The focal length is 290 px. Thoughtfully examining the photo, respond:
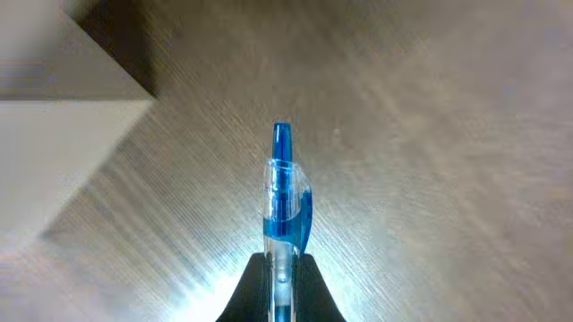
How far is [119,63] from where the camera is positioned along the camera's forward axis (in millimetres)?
168

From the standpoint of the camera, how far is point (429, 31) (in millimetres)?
151

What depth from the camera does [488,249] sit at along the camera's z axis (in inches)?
6.82

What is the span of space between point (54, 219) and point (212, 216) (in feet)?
0.36

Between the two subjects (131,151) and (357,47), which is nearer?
(357,47)

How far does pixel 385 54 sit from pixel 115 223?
0.20m

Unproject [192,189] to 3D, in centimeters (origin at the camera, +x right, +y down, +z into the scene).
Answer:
(-5.7, 1.8, 18.1)

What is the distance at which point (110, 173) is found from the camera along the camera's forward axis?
183 mm

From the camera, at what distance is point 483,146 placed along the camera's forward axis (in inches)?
6.34

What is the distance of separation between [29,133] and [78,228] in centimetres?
11.7

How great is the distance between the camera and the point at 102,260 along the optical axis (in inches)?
7.77

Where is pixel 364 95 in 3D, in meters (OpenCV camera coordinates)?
(0.045, -0.036, 0.161)

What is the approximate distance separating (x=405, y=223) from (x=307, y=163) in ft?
0.23

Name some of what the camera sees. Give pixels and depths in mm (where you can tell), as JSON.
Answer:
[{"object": "container", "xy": [54, 126], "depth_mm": 110}, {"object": "blue pen", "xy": [285, 201]}]

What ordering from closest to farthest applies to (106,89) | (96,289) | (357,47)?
1. (106,89)
2. (357,47)
3. (96,289)

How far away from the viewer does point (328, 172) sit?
0.17 meters

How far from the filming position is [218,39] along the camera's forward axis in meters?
0.16
